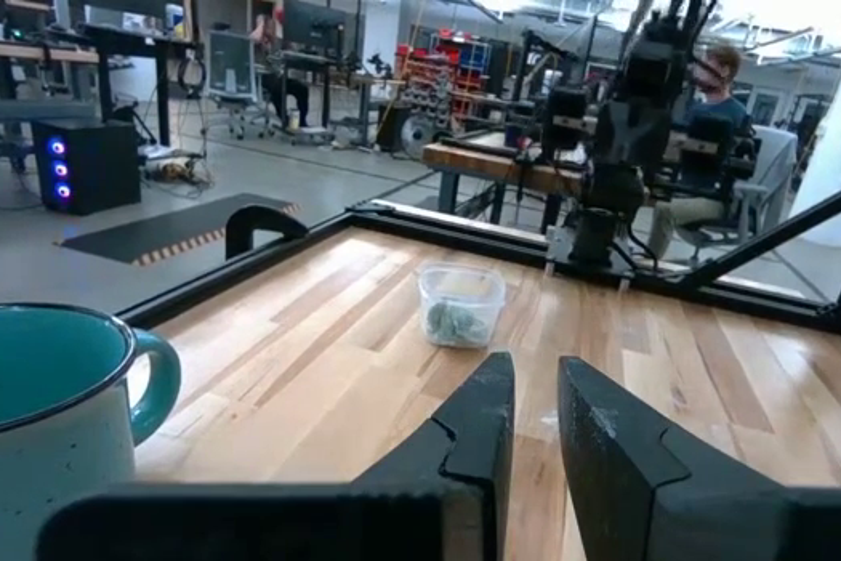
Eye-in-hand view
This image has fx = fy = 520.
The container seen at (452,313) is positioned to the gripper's left.
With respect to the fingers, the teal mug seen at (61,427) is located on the left.
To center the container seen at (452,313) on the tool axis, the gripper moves 5.1 centimeters to the left and 12.9 centimeters down.
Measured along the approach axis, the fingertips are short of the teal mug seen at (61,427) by 8.1 centimeters.
